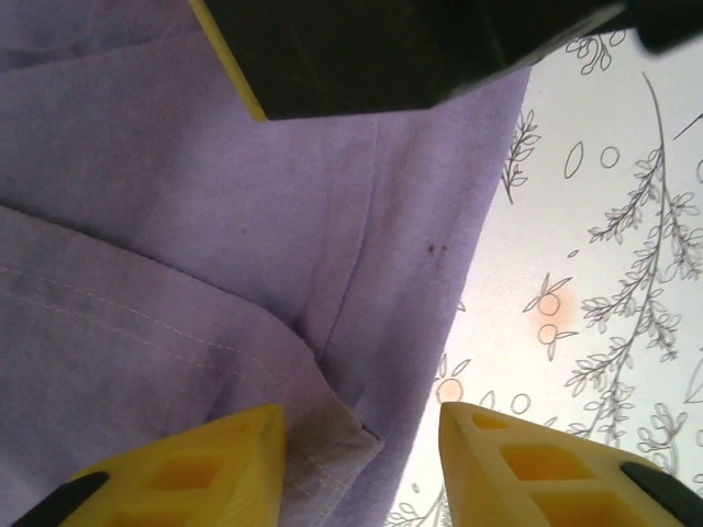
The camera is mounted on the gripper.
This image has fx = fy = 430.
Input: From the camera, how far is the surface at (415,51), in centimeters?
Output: Around 4.2 cm.
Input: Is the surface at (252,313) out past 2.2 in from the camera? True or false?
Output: true
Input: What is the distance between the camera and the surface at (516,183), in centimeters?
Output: That's 12.6 cm.
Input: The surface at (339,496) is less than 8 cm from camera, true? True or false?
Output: false
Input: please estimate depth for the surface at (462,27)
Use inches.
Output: The surface at (462,27) sits about 1.6 in away.
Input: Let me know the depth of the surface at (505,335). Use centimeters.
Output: 12.9 cm, roughly.
